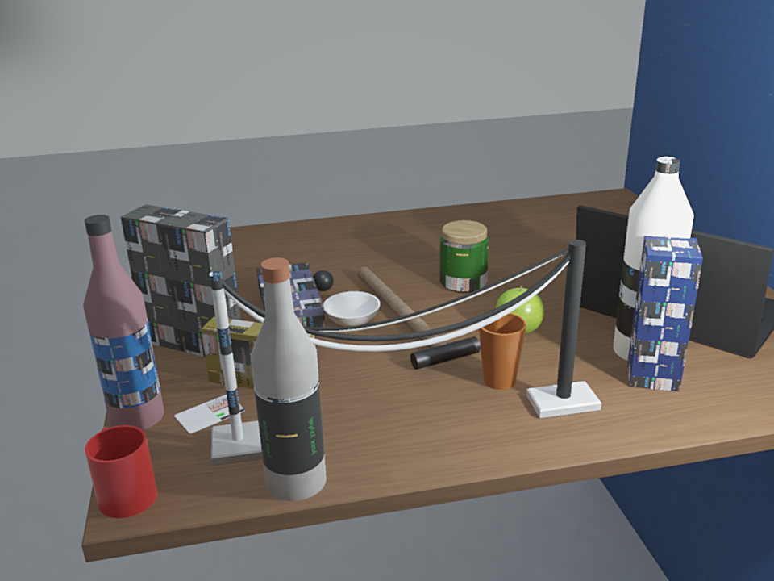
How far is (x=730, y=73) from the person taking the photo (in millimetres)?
1478

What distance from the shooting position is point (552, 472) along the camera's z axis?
1.011 metres

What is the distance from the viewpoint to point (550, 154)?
16.472ft

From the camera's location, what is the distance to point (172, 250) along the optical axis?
1.199 m

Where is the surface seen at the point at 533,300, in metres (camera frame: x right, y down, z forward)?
(0.236, 0.016, 1.276)

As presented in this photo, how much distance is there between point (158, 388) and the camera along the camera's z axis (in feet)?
3.643

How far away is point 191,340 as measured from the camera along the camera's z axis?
1.265 metres

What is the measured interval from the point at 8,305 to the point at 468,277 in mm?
2587

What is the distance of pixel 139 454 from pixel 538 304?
65.9 centimetres

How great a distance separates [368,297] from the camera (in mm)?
1383

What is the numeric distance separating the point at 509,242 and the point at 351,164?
133.80 inches

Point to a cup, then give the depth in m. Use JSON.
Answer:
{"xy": [501, 350], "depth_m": 1.128}

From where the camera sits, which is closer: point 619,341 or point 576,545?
point 619,341

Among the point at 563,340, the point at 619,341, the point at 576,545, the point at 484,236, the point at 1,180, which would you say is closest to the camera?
the point at 563,340

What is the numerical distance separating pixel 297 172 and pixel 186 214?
3668mm

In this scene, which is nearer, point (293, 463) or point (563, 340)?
point (293, 463)

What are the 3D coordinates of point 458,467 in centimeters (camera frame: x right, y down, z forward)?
(9.1, 22.6, 101.3)

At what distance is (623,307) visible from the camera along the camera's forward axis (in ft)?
3.962

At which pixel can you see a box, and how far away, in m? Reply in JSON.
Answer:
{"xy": [179, 271], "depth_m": 1.211}
